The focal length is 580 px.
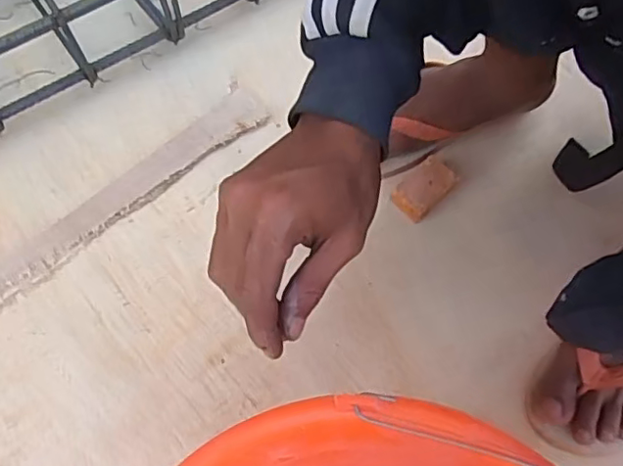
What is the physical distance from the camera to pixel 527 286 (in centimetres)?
51.3

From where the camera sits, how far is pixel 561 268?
0.516 m

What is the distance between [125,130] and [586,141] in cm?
46.0

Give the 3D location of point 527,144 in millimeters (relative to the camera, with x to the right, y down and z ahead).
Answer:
(214, -88, 577)

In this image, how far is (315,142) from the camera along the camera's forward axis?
0.972ft

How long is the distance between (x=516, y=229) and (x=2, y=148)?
501 mm

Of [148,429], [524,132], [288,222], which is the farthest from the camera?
[524,132]

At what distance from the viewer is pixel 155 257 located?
53.2 centimetres

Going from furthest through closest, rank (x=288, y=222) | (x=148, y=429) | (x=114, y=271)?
(x=114, y=271) → (x=148, y=429) → (x=288, y=222)

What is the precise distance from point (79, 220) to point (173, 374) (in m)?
0.171

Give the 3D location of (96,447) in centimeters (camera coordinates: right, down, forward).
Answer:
(-16.8, 16.8, 45.5)

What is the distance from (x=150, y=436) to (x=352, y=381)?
0.168 meters

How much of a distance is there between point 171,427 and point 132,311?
10.6 cm

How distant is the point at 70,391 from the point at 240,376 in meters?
0.138

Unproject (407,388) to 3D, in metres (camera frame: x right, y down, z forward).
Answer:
(0.080, 0.129, 0.484)

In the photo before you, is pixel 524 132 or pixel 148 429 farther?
pixel 524 132

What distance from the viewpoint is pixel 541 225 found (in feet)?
1.762

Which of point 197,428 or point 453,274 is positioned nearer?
point 197,428

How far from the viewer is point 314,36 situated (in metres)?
0.328

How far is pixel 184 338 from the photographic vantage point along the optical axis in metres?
0.497

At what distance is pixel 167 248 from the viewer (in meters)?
0.539

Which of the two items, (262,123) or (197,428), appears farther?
(262,123)

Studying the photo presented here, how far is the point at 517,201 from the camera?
1.806ft
